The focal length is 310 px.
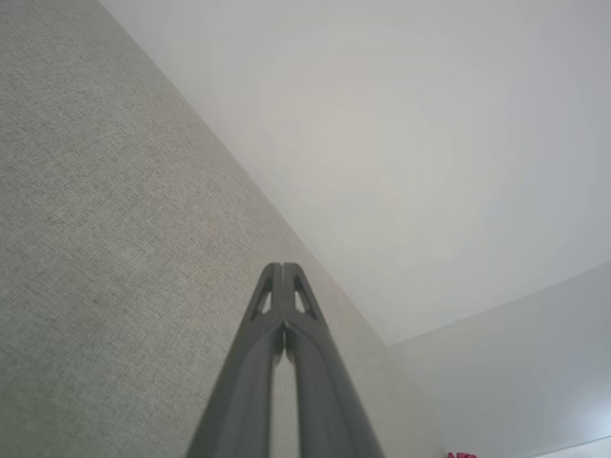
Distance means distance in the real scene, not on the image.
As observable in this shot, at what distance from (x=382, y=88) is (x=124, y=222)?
0.48 m

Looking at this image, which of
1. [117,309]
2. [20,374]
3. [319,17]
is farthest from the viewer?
[319,17]

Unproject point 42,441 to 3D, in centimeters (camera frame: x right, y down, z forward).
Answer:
(-11.1, 9.1, 12.3)

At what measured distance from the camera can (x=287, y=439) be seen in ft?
0.78

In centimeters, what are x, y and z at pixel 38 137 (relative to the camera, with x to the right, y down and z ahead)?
(-16.9, -5.8, 18.2)

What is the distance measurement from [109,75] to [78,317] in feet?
0.79

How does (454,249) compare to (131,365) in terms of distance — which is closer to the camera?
(131,365)

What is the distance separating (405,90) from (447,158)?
0.16 meters

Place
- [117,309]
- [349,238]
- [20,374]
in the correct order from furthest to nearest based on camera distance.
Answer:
[349,238], [117,309], [20,374]

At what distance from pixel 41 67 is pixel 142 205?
129 millimetres

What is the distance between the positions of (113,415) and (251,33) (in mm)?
543

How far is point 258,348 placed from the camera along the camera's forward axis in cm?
7.1

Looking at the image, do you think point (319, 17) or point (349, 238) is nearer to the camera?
point (319, 17)

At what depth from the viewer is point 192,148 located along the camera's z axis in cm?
33.6

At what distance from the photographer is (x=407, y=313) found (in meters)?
0.82

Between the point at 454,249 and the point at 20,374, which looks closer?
the point at 20,374

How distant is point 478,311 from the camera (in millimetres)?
813

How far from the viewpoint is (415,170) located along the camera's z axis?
2.019 feet

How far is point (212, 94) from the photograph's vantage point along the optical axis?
547mm

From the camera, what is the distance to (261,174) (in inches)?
24.66

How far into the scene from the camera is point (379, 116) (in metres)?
0.56

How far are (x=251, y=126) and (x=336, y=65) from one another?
18.4cm

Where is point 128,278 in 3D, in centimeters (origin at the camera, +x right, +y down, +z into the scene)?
(-11.0, 3.1, 18.9)
